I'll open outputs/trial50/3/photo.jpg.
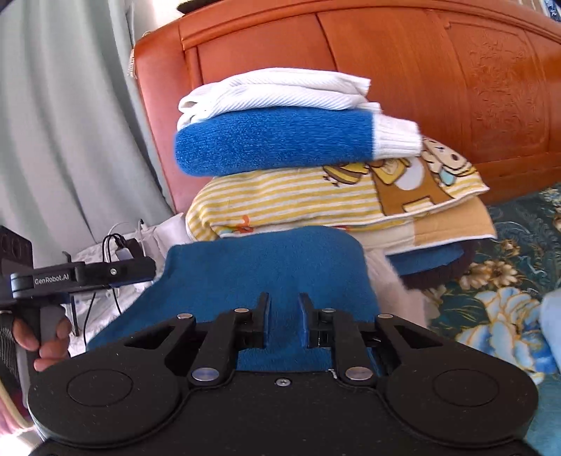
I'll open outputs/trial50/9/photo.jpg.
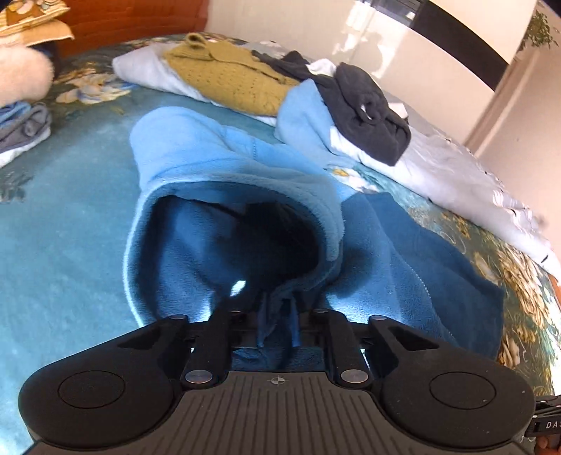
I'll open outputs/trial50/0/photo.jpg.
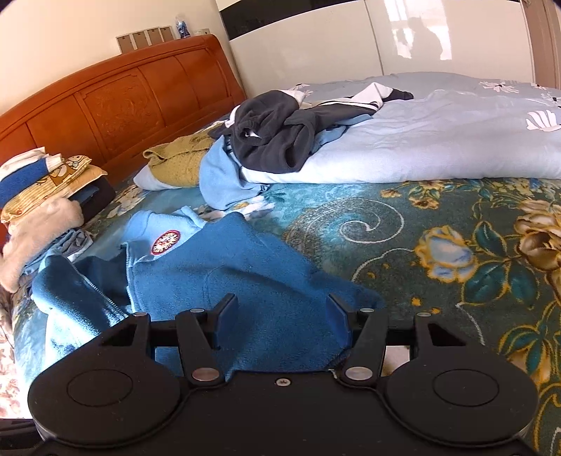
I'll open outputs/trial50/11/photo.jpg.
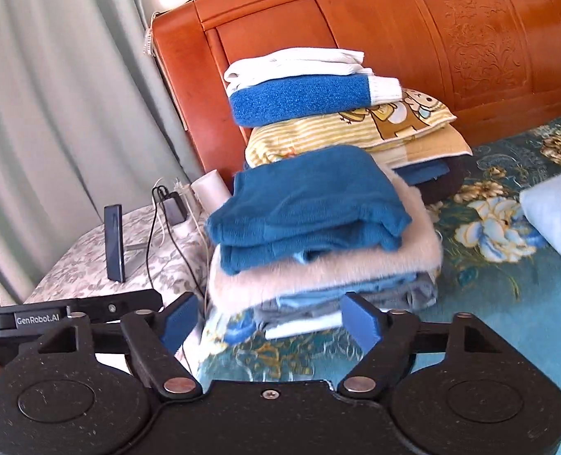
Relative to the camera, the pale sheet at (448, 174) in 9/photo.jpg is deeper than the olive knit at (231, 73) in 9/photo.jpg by 14.4cm.
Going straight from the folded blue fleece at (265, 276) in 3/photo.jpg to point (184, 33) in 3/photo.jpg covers 55.9cm.
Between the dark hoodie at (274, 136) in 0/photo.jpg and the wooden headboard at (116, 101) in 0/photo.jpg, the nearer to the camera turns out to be the dark hoodie.
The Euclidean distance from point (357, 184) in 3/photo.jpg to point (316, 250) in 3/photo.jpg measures 11.4cm.
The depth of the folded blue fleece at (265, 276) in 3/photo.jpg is 20.3cm.
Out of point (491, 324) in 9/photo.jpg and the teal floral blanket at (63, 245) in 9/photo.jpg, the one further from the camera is point (491, 324) in 9/photo.jpg.
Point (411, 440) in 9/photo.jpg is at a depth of 3.7cm.
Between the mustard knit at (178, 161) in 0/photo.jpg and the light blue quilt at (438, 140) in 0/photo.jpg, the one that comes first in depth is the light blue quilt.
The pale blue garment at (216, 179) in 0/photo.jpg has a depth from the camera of 51.1cm.
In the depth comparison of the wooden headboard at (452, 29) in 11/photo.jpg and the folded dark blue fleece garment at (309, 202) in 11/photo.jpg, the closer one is the folded dark blue fleece garment.
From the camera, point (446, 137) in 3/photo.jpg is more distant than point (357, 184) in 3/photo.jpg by 17.8cm.
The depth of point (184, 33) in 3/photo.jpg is 41.4cm.
